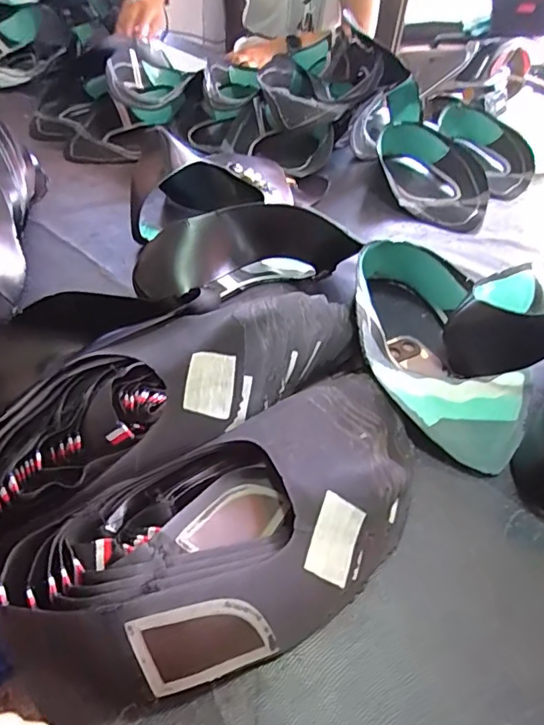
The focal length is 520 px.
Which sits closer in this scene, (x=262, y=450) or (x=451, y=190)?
(x=262, y=450)

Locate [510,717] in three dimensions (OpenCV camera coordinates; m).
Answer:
(0.131, 0.195, 0.290)

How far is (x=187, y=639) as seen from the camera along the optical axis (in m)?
0.271

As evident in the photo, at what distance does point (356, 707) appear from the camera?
0.928ft

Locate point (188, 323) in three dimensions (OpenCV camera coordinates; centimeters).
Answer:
(-6.4, -3.0, 40.4)

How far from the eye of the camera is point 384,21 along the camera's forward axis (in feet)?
6.358

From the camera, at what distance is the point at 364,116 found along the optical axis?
34.83 inches

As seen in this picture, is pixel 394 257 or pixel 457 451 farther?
pixel 394 257

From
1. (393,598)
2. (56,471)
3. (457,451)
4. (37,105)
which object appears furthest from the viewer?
(37,105)

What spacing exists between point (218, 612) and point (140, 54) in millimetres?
968

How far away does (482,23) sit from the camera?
2.242 metres

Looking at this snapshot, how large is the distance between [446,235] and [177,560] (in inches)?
22.67

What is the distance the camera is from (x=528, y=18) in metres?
2.137

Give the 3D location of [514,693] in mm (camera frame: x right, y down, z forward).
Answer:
(138, 188, 300)

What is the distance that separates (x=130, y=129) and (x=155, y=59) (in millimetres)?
171

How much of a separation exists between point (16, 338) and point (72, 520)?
8.77 inches

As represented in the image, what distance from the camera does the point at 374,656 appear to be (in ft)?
1.002

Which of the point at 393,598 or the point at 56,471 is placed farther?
the point at 393,598

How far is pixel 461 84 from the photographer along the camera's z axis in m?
2.350

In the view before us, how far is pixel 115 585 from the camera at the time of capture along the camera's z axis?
10.04 inches

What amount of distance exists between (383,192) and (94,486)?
638 mm

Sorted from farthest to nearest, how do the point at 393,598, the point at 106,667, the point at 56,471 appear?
the point at 393,598 > the point at 56,471 > the point at 106,667

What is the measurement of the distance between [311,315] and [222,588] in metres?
0.221
